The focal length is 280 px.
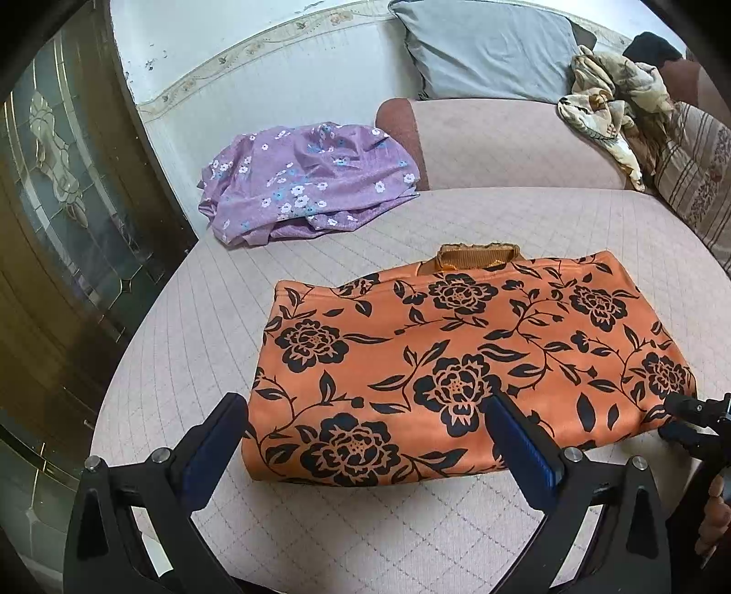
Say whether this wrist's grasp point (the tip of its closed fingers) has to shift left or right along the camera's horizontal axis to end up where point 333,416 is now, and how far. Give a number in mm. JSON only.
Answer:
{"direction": "left", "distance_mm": 25}

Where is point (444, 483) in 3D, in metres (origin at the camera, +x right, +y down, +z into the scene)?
(0.066, 0.139, 0.193)

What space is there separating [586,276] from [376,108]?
809mm

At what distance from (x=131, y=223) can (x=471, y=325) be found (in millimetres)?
1106

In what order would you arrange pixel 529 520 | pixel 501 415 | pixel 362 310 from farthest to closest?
pixel 362 310
pixel 529 520
pixel 501 415

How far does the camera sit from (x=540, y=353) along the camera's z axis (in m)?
0.22

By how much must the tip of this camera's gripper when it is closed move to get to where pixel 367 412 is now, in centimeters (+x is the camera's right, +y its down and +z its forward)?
(0.3, 4.6, 9.0)

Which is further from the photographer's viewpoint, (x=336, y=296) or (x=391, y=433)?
(x=336, y=296)

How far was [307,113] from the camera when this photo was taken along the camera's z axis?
76.3cm

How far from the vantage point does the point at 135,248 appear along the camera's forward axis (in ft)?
2.44

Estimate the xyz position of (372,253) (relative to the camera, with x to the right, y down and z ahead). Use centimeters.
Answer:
(1.3, -9.6, 44.6)

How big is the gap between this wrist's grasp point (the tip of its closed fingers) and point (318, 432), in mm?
114

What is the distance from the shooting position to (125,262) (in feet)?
2.31

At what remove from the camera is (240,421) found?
10.1 centimetres

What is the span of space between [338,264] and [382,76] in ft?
2.34

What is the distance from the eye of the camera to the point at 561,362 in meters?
0.21

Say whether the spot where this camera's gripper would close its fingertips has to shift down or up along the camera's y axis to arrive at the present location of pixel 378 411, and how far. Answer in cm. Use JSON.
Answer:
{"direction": "down", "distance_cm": 4.5}

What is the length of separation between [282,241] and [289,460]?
1.468 feet

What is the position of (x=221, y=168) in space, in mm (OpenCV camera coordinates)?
(-431, -438, 689)

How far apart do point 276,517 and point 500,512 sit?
19.2 centimetres

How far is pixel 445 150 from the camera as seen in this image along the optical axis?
56.4 centimetres

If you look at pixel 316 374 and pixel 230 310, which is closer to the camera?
pixel 316 374

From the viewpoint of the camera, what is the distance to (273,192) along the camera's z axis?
1.648 ft

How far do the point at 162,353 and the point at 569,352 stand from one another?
0.56 metres

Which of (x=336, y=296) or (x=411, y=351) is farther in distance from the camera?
(x=336, y=296)

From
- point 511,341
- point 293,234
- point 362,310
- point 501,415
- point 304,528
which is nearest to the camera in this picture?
point 501,415

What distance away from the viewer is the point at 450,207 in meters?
0.52
